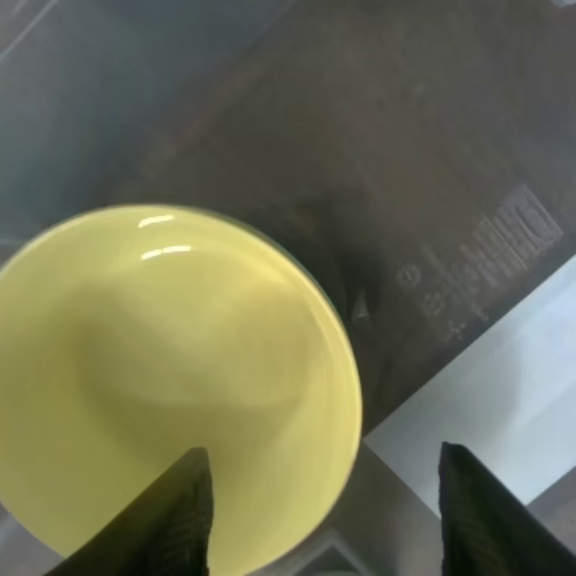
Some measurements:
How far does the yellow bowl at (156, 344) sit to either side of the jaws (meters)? left 0.060
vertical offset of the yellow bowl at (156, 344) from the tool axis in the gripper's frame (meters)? down 0.030
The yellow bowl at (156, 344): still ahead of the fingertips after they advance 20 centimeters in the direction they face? no
